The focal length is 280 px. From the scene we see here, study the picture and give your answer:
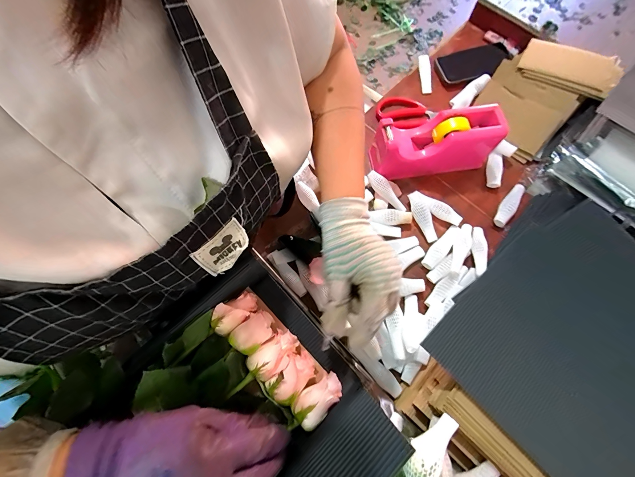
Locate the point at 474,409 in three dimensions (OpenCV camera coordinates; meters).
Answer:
(0.169, 0.185, 0.300)

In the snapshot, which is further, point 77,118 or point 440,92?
point 440,92

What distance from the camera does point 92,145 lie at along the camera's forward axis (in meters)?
0.158

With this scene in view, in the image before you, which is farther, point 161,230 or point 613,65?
point 613,65

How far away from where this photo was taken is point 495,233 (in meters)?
0.479

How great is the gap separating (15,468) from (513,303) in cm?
70.3

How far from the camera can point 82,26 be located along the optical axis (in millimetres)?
131

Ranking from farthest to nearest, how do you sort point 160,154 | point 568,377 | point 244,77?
point 568,377
point 244,77
point 160,154

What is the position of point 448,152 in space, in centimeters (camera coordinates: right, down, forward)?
(22.6, -14.7, 47.9)

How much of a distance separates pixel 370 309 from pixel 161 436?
182 mm

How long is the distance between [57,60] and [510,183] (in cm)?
59.1

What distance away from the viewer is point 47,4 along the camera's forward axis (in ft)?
0.400

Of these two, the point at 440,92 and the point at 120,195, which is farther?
the point at 440,92

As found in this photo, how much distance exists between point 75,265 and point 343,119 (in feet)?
0.862

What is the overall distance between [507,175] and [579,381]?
0.401 metres

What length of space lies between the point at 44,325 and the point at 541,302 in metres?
0.698

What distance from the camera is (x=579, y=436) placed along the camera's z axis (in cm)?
51.5

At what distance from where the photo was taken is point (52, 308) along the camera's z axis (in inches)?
6.87

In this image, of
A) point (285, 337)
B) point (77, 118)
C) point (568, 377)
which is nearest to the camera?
point (77, 118)

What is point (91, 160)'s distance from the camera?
0.164 metres

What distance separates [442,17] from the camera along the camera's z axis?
1.713m

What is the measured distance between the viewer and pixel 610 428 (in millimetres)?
484

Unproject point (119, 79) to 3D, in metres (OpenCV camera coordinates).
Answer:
(-0.105, -0.085, 0.149)
